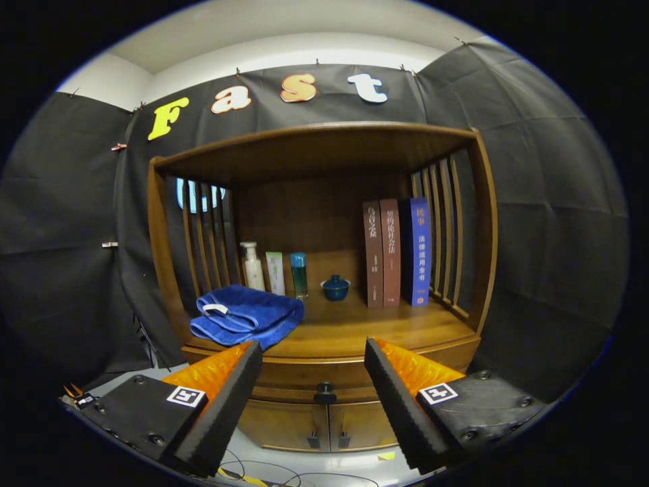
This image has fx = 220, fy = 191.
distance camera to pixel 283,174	20.5 inches
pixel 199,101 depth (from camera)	36.4 inches
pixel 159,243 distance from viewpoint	11.8 inches
